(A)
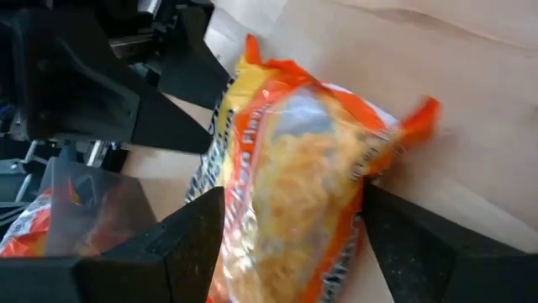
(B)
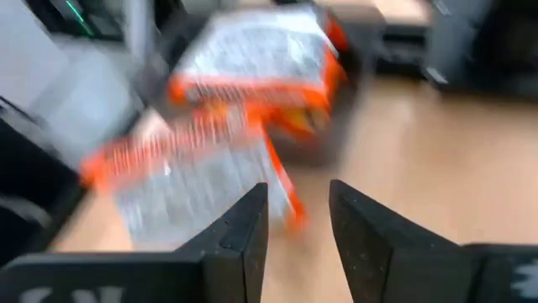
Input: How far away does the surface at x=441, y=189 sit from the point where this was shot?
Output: 218 millimetres
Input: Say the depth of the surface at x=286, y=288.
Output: 199 millimetres
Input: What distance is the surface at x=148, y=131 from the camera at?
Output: 311 millimetres
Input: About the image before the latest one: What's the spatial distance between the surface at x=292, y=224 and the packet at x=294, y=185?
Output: 14 millimetres
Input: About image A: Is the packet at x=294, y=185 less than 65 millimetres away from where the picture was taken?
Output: no
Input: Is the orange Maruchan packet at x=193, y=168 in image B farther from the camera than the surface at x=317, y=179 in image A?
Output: yes
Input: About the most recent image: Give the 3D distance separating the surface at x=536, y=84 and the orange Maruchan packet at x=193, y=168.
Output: 294 millimetres
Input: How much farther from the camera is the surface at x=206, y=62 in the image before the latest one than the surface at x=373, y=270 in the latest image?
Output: 99 millimetres
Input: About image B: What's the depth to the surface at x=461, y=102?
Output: 257 millimetres
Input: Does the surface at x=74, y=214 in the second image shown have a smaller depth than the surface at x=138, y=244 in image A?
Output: no
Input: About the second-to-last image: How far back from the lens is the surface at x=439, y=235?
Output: 66 millimetres
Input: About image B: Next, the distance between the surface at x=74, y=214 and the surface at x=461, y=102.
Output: 393 millimetres
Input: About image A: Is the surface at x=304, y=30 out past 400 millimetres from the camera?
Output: no
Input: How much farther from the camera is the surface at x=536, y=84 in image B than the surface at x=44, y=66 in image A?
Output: 116 millimetres
